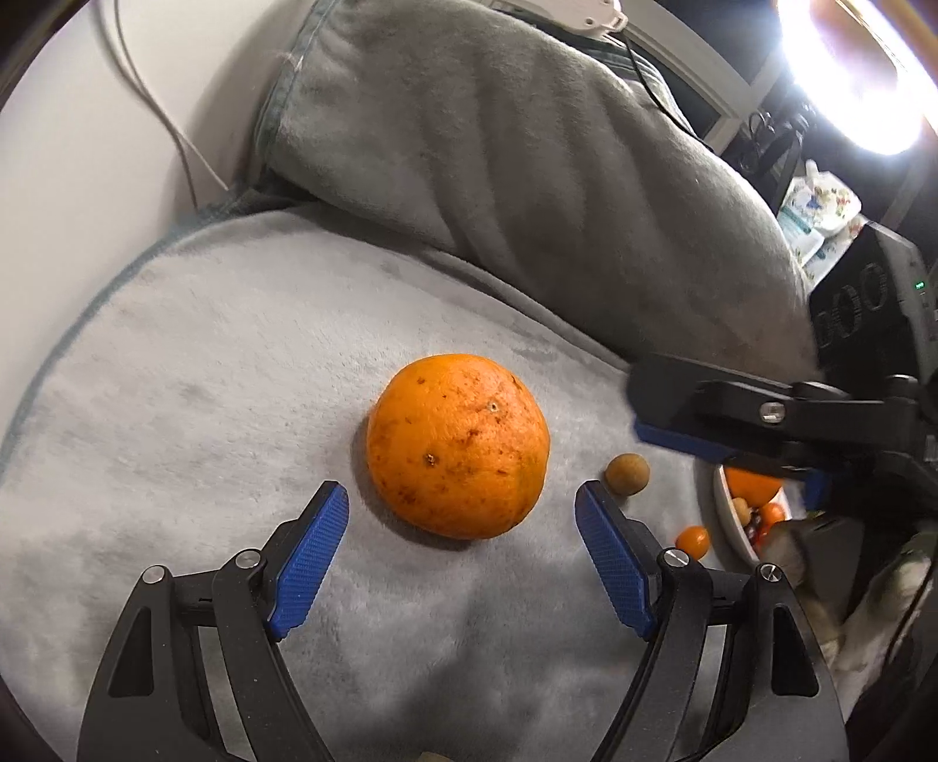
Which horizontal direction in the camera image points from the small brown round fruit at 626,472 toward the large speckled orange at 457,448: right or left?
left
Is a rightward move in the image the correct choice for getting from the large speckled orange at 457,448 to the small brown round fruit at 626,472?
yes
